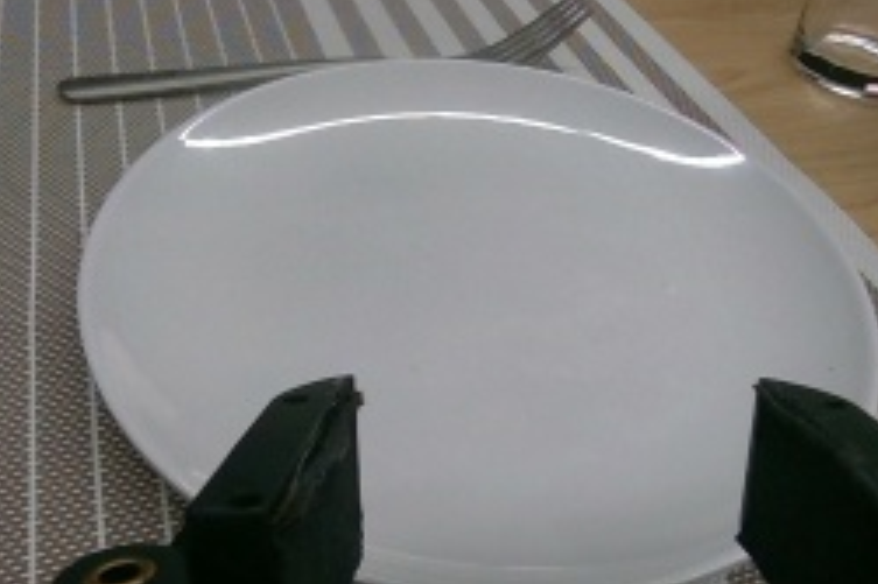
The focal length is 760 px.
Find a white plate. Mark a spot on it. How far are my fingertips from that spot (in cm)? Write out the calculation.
Where the fingertips would meet: pixel (546, 444), depth ~ 11.4 cm
White plate: pixel (466, 232), depth ~ 22.4 cm
Ahead = object depth - fingertip depth = 22.4 - 11.4 = 11.0 cm
Right of the fingertips ~ -1.4 cm
Down from the fingertips ~ -5.5 cm
Distance = sqrt(ahead**2 + right**2 + down**2) = sqrt(11.0**2 + (-1.4)**2 + (-5.5)**2) = 12.4 cm
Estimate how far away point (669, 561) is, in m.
0.146
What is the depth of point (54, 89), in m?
0.259
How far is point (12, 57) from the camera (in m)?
0.269
